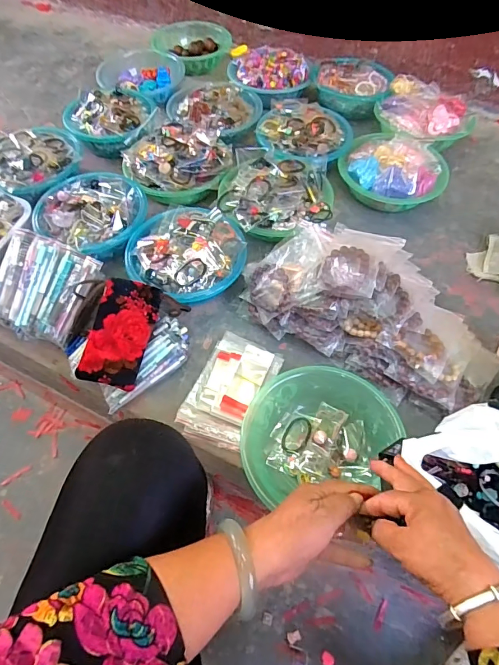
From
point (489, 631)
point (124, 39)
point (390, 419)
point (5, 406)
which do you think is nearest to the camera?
point (489, 631)

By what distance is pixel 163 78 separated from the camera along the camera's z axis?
115.3 centimetres

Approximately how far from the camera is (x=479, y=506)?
0.569 meters

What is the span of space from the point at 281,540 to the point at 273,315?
44.7cm

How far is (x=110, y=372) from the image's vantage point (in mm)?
650

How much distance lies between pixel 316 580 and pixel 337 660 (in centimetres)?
11.5

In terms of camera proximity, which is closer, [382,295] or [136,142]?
[382,295]

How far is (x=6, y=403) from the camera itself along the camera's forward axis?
89.6 cm

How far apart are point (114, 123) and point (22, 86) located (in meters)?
0.478

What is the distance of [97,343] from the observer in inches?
25.81

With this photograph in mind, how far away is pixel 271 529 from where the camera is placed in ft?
1.134

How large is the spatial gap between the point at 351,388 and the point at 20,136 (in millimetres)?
919

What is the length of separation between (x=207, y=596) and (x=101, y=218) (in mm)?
714

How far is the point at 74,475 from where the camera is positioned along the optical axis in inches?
15.06

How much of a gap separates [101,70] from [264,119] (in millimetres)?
513

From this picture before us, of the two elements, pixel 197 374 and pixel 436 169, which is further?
pixel 436 169

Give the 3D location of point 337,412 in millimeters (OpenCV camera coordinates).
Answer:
(144, 131, 667)

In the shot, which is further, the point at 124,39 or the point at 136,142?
the point at 124,39

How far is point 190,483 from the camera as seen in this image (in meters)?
0.420

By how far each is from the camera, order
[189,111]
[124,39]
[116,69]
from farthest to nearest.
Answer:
1. [124,39]
2. [116,69]
3. [189,111]

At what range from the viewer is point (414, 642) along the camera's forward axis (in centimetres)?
67.2

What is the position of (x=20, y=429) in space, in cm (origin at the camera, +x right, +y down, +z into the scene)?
(-48.2, 20.3, 86.2)

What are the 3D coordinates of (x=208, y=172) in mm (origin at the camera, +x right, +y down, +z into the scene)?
(-90, -351, 902)
